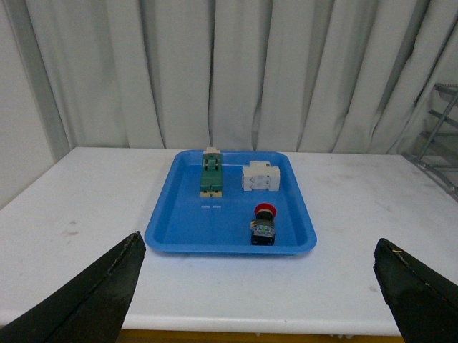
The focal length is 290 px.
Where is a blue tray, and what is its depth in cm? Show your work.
Location: (188, 223)
Edges: (157, 200), (304, 204)
Size in pixels = sqrt((304 - 157)^2 + (204 - 200)^2) = 147 px
Actual size ≈ 26.1 cm
Depth = focal length * actual size / size in pixels = 290 * 26.1 / 147 = 51.5 cm
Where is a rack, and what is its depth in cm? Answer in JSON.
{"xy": [446, 157], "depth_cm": 64.6}
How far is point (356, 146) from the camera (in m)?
0.74
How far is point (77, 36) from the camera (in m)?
0.61
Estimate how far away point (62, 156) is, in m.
0.72
